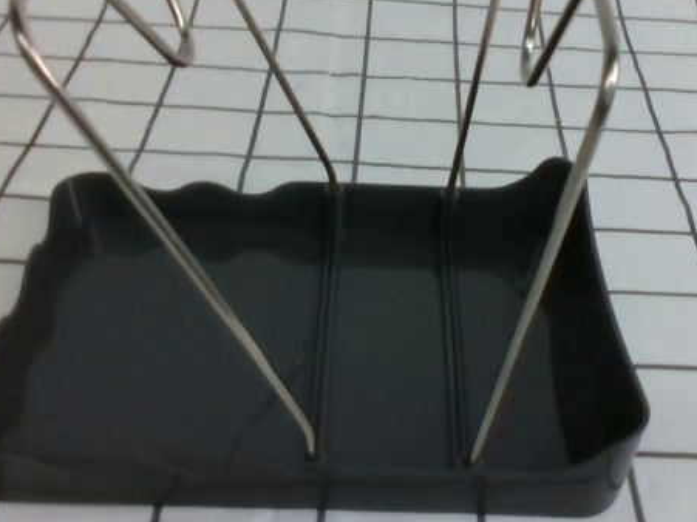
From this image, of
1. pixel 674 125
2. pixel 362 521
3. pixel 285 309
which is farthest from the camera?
pixel 674 125

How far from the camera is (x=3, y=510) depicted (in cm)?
34.8

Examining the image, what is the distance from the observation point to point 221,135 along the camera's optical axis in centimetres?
54.0

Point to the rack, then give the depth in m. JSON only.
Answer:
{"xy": [142, 345], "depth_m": 0.412}

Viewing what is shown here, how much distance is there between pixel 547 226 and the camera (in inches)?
17.68

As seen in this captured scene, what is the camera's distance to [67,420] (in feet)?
1.248

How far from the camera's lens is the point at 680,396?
38.8cm

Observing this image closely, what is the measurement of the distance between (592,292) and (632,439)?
0.292 feet

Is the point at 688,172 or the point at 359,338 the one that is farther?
the point at 688,172

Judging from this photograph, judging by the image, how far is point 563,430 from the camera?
370 millimetres

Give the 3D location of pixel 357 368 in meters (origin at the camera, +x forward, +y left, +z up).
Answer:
(0.396, -0.004, -0.046)

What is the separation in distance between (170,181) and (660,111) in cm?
28.8

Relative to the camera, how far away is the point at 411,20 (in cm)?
63.3

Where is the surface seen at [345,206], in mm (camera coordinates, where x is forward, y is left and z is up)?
(451, 1, 27)

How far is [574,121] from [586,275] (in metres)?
0.169

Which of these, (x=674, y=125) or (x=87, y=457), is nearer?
(x=87, y=457)

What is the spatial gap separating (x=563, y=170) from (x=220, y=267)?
170 mm

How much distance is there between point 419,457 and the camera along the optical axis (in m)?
0.361
